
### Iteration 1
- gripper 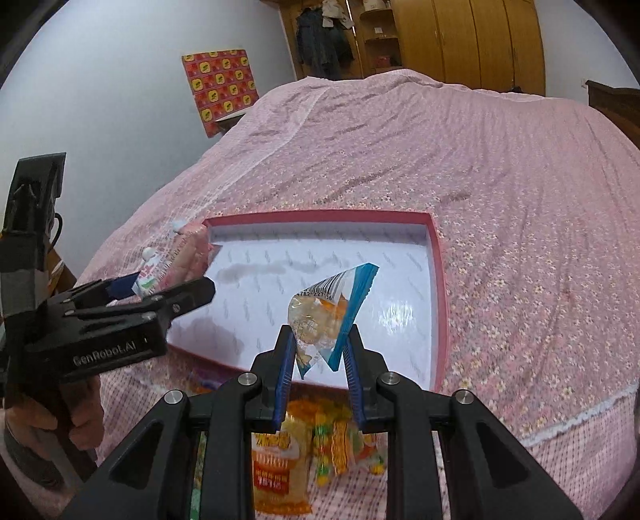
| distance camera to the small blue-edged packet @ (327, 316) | 11.0 centimetres |
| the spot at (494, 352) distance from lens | 15.7 centimetres |
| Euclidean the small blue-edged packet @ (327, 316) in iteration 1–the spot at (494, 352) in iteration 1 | 15.4 centimetres |
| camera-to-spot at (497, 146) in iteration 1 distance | 44.2 centimetres |

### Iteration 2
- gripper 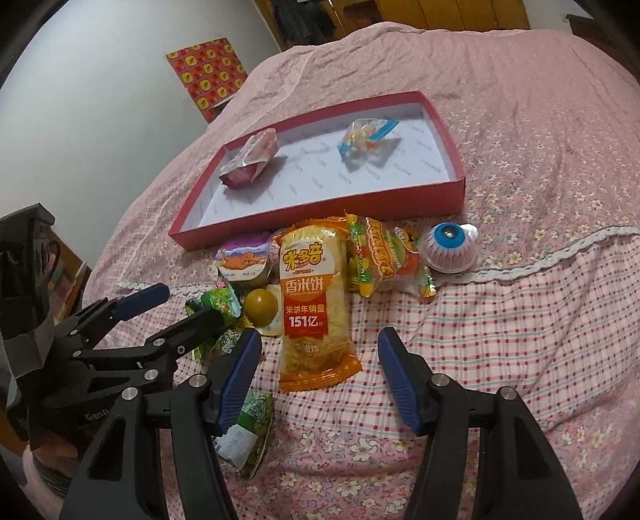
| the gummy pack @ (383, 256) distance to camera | 12.3 centimetres |
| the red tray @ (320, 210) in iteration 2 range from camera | 16.2 centimetres |

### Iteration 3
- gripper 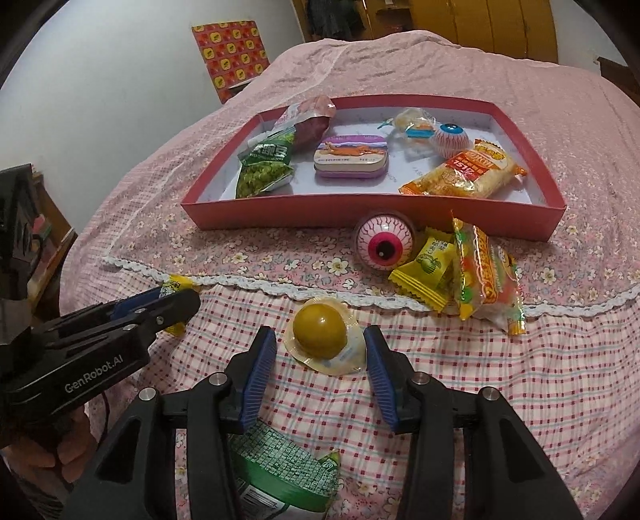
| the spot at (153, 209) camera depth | 23.6 centimetres |
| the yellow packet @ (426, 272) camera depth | 11.5 centimetres |
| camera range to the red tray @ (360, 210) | 13.7 centimetres |
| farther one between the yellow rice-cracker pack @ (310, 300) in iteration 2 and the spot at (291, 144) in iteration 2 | The spot at (291, 144) in iteration 2 |

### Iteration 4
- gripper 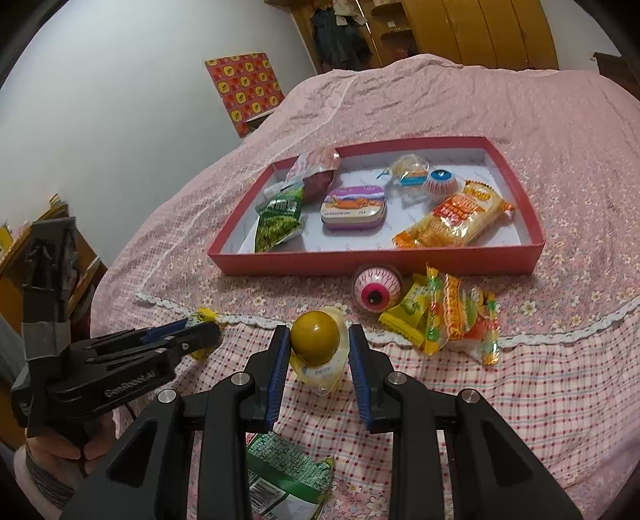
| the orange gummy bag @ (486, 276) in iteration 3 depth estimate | 8.7 centimetres |
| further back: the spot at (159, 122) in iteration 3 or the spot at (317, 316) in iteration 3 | The spot at (159, 122) in iteration 3 |
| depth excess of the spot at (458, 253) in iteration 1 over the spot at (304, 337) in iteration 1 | 11.6 centimetres |
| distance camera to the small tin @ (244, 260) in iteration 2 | 18.3 centimetres |
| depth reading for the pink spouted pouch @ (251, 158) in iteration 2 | 23.1 centimetres |
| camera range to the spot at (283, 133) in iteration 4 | 63.4 centimetres |
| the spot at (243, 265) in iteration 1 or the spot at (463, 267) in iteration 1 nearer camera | The spot at (463, 267) in iteration 1 |
